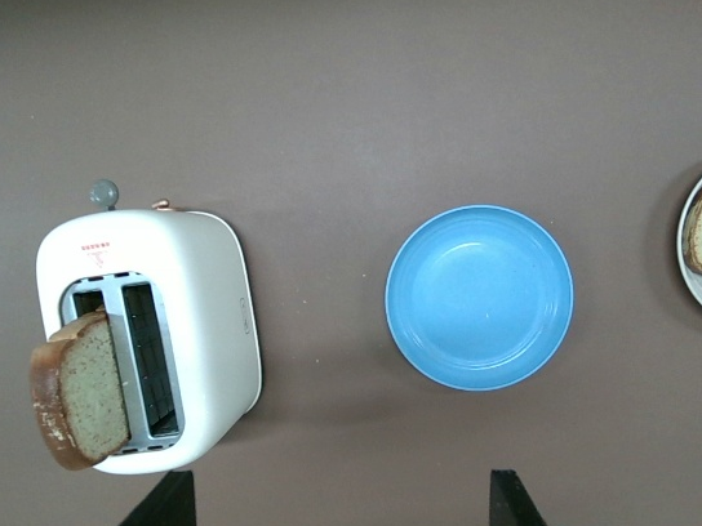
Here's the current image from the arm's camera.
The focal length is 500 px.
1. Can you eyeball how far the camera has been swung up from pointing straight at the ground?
6°
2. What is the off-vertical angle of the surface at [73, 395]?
1°
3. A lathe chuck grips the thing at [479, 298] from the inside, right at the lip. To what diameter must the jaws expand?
18.7 centimeters
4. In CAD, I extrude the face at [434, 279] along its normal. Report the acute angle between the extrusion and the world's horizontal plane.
88°
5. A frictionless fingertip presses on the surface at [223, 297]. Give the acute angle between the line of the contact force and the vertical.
89°
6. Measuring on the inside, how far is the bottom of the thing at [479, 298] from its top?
1.7 centimeters
